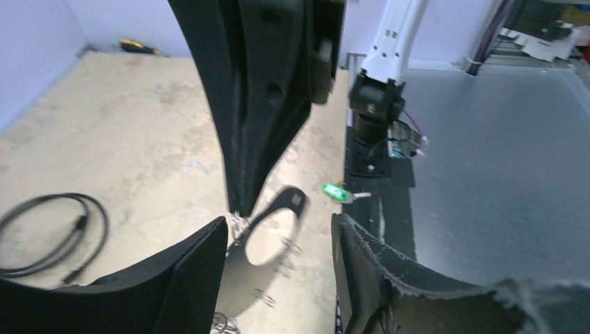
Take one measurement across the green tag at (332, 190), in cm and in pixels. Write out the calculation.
Actual size: about 4.9 cm
Edge pixels: (322, 185), (347, 198)
Size in pixels = sqrt((347 - 322)^2 + (198 - 185)^2) = 28 px
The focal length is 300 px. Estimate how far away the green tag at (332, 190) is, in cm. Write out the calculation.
Distance = focal length * actual size / size in pixels = 300 * 4.9 / 28 = 52.5 cm
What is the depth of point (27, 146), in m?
0.590
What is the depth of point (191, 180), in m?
0.537
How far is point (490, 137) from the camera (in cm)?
59.5
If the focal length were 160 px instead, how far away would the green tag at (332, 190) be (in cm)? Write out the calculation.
Distance = focal length * actual size / size in pixels = 160 * 4.9 / 28 = 28.0 cm
